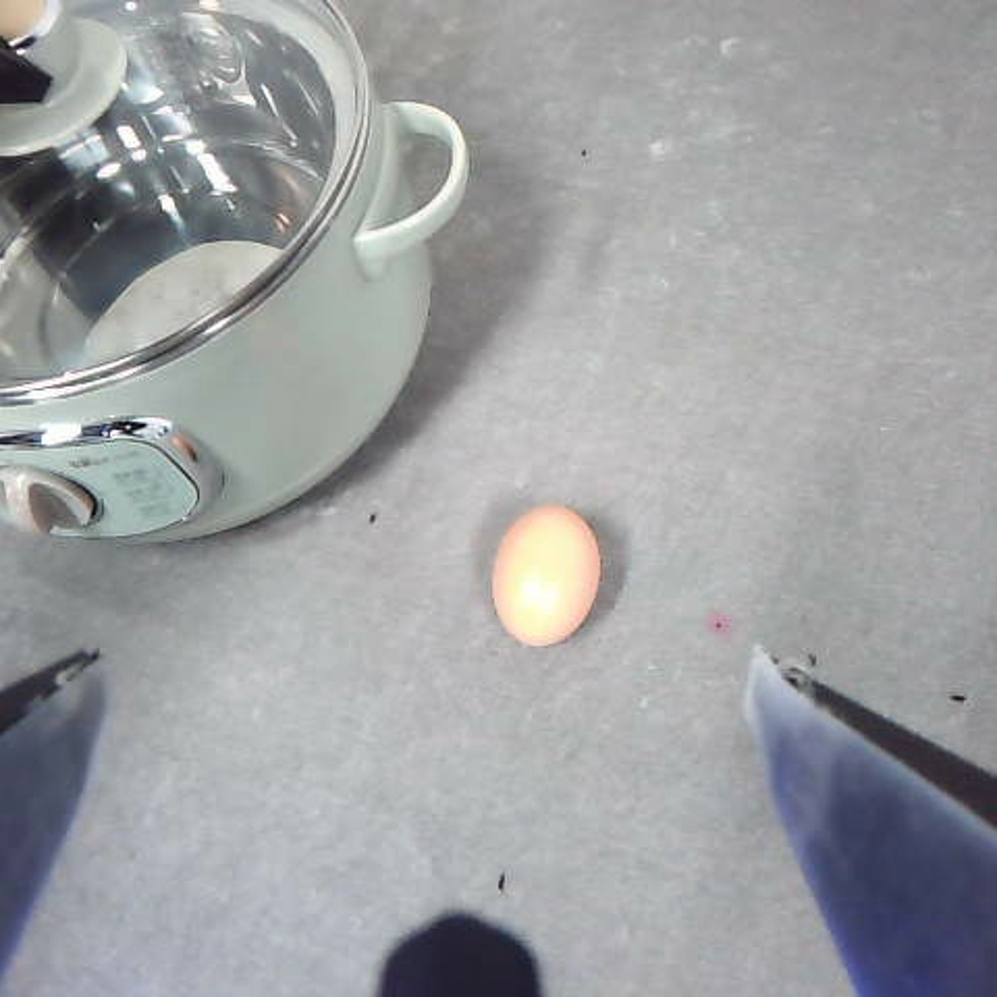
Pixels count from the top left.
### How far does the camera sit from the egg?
about 14.4 in

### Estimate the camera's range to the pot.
about 14.3 in

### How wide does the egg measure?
about 1.7 in

